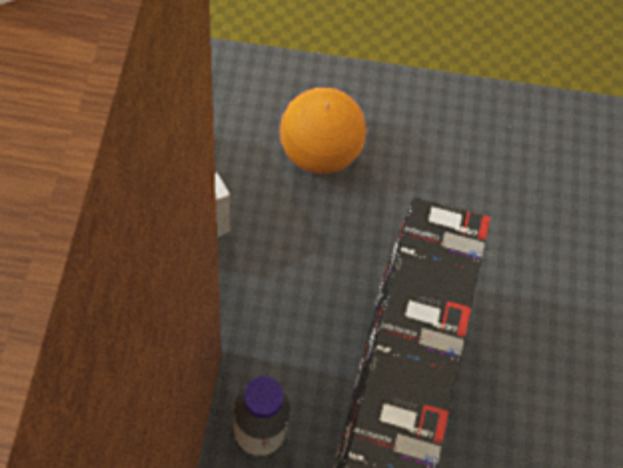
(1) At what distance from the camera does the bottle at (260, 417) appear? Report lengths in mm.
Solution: 695 millimeters
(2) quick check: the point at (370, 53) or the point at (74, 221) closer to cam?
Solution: the point at (74, 221)
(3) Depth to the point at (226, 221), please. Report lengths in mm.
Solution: 866 millimeters
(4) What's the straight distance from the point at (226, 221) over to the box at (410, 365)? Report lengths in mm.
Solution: 265 millimeters
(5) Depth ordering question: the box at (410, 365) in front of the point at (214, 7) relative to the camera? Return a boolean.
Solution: true
